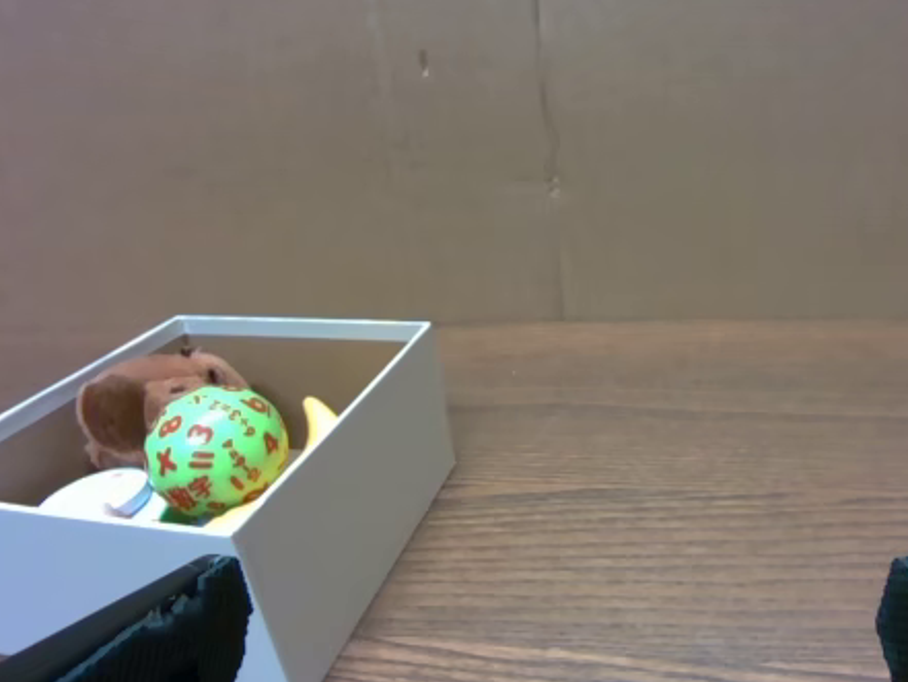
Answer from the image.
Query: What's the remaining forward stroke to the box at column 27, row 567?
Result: 13.8 centimeters.
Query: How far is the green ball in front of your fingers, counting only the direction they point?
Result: 19.2 centimeters.
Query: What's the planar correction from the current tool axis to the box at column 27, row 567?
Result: Left: 21.9 centimeters, down: 12.4 centimeters.
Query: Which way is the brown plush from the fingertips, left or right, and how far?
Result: Left: 23.1 centimeters.
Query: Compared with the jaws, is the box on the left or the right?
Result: Left.
